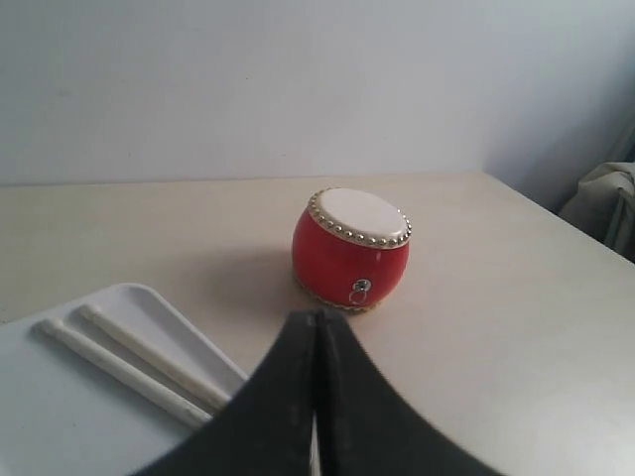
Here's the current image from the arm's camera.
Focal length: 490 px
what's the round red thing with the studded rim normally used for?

it's a drum, so it's normally struck to make rhythm or music.

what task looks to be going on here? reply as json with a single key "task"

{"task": "picking up a stick from the tray, probably to play the drum"}

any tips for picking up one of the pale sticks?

grip it firmly across its thin width and lift it straight up so it doesn't knock the one beside it.

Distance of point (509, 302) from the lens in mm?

655 millimetres

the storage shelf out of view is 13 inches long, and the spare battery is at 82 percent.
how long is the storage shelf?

the storage shelf is 13 inches long.

